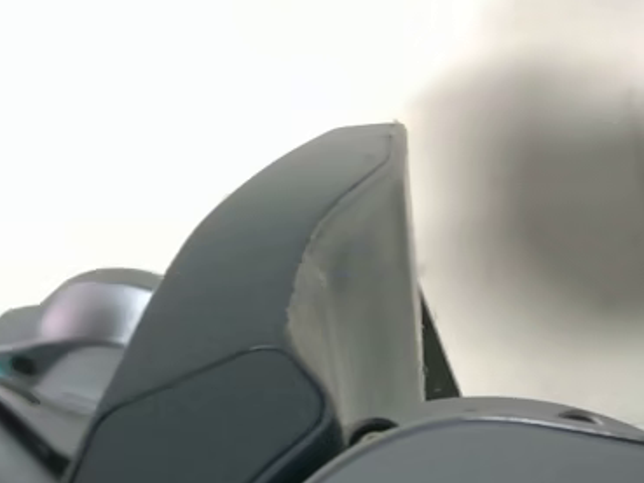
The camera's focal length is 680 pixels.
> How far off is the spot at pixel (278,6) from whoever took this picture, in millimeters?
Approximately 228 mm
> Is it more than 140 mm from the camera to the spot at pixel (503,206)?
Yes
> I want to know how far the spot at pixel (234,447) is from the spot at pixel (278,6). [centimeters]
Approximately 18.9 cm
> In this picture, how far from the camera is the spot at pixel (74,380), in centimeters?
Approximately 27.8 cm
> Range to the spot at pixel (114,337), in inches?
Approximately 11.4 in
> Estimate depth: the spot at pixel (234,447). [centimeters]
Approximately 6.7 cm
